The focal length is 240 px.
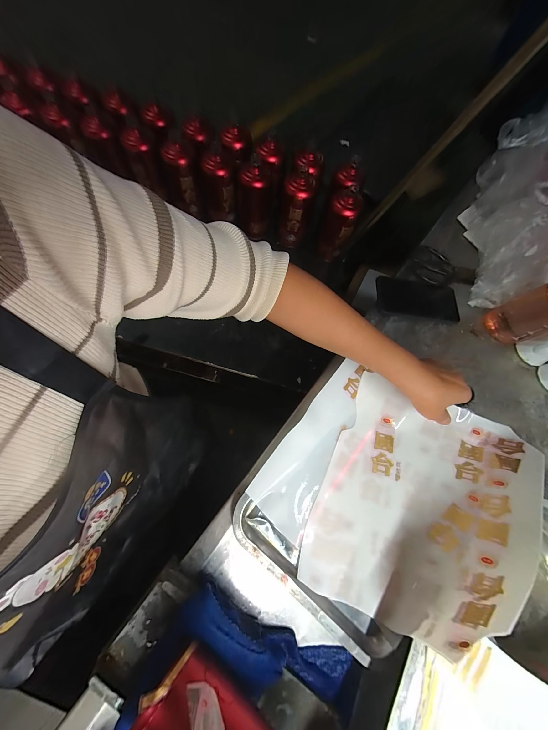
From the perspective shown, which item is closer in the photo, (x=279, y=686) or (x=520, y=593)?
(x=520, y=593)

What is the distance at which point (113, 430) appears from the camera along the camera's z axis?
0.21 meters

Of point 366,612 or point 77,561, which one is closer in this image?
point 77,561

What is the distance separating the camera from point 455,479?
35.5 cm

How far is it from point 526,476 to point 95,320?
503 mm

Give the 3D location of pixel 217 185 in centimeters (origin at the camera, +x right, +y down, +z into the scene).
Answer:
(-13.8, -44.2, 58.7)

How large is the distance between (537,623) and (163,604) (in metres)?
0.48

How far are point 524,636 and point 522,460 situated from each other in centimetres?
22.6

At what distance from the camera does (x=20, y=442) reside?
0.15 metres

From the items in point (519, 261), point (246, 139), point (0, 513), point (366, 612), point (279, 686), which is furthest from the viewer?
point (246, 139)

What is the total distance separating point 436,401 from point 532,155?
602mm

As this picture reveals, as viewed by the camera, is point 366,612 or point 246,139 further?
point 246,139

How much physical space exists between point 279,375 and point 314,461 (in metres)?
0.23

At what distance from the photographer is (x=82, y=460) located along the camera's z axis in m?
0.18

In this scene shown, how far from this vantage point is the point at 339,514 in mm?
329

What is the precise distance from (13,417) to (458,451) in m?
0.51

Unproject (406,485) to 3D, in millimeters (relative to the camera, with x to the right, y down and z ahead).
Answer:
(195, 177, 351)

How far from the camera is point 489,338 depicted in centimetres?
45.9

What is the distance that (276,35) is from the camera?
17.1 centimetres

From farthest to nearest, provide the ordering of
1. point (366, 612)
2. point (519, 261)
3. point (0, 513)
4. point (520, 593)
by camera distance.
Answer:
point (519, 261)
point (366, 612)
point (520, 593)
point (0, 513)

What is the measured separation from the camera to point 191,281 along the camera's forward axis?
0.21 m

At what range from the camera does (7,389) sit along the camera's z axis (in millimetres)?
138

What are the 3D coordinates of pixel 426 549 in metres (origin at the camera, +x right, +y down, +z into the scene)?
(0.205, 0.248, 0.321)
